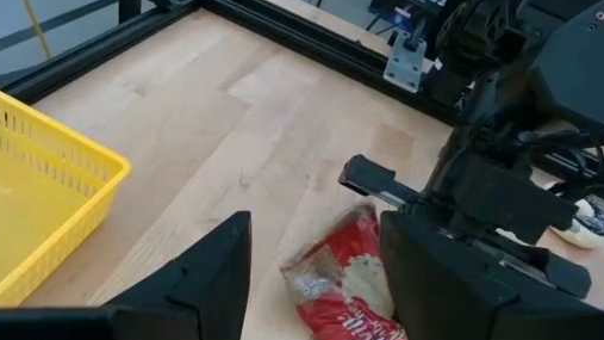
What's the depth to the point at [540, 137]? Round it. -> About 24 cm
In this image, is the bag at pixel [353, 289] over 13 cm away from the camera? Answer yes or no. -> Yes
What's the distance to the point at [110, 227] from the camera position? Round it. -> About 27 cm
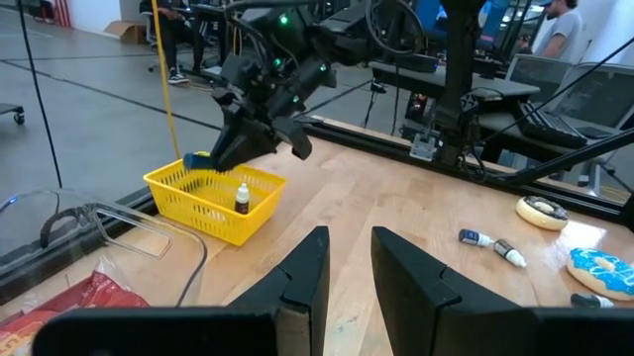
What's the depth to the small dropper bottle at pixel [241, 198]? Round it. -> About 40 cm
In this image, is the point at [8, 187] over 70 cm away from the camera? Answer yes or no. -> Yes
What's the distance to the point at [40, 137] from the camera position? Round it. -> About 226 cm
